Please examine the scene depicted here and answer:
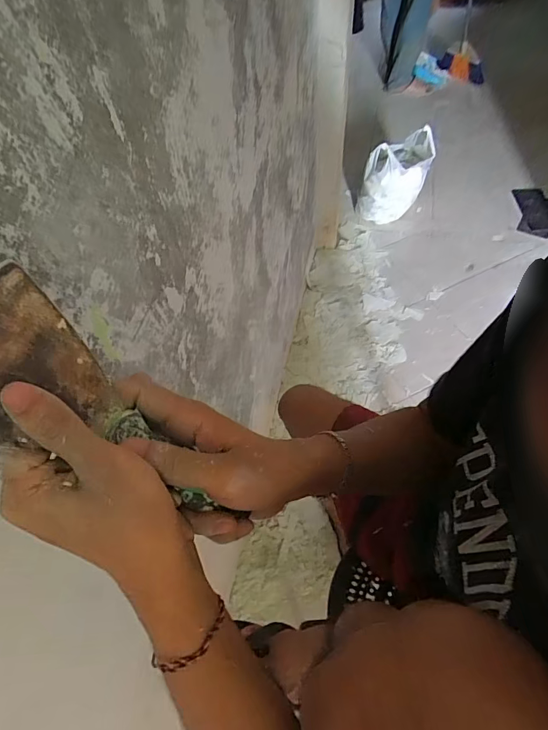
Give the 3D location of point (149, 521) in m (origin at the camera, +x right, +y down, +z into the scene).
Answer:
(-0.062, 0.078, 0.205)

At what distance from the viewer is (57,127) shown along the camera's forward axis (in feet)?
0.84

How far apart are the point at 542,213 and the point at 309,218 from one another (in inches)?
38.45

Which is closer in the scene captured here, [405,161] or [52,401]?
[52,401]

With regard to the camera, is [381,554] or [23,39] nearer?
[23,39]

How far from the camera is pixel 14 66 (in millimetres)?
221

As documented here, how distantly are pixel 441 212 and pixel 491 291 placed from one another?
45.8 cm

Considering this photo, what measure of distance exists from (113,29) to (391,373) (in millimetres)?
1137

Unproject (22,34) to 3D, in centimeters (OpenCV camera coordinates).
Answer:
(-13.7, -18.0, 22.3)

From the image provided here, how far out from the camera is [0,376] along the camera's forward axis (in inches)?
8.12

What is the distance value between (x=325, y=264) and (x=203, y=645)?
4.723 ft

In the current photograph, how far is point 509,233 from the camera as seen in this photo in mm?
1576

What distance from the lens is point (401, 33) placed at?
191.9cm

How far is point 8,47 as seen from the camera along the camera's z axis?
8.53 inches

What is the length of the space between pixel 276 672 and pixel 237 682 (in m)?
0.42

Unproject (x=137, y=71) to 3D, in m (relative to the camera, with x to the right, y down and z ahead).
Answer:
(-0.109, -0.234, 0.326)

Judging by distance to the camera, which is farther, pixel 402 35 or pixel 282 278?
pixel 402 35

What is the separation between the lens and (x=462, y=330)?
1.33 meters

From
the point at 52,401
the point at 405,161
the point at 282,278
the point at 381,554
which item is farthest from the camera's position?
the point at 405,161

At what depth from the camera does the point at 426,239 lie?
1.60 metres

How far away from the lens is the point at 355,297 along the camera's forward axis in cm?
145.1

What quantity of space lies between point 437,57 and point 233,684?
9.270 ft

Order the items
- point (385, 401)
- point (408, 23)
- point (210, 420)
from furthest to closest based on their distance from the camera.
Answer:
point (408, 23)
point (385, 401)
point (210, 420)
